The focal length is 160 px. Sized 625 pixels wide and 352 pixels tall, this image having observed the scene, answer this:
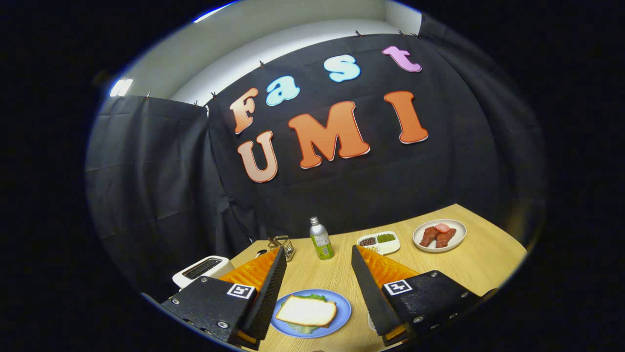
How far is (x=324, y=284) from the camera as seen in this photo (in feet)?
1.26

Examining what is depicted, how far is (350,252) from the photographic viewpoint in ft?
1.77

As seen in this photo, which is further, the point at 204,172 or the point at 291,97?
the point at 204,172

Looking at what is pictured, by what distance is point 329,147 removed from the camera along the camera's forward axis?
0.79 meters

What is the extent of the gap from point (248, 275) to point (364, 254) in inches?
3.65

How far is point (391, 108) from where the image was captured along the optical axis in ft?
2.12

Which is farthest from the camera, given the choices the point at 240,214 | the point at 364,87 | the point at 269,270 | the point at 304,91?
the point at 240,214

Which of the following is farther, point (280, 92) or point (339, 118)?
point (280, 92)

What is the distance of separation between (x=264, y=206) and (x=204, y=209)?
0.48 metres

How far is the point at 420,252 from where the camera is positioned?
0.37 meters

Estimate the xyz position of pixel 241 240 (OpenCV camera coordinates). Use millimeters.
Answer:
(-553, 560, 1062)

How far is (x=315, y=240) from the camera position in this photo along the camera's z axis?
52.7 centimetres

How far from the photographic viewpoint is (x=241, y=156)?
104.4 centimetres

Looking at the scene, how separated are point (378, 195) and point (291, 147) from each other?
54.3cm

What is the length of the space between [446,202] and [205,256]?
1531mm

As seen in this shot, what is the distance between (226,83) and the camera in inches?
43.87

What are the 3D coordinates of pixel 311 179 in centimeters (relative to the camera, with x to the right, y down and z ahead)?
(-0.5, 2.4, 85.8)

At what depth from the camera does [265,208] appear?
105.8 centimetres

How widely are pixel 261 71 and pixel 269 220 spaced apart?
4.133ft

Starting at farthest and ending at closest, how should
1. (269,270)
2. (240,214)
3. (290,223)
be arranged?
1. (240,214)
2. (290,223)
3. (269,270)

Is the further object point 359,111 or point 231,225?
point 231,225

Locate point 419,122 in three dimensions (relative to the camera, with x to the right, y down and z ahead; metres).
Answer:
(0.511, -0.302, 0.608)

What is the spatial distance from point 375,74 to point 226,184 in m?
1.33
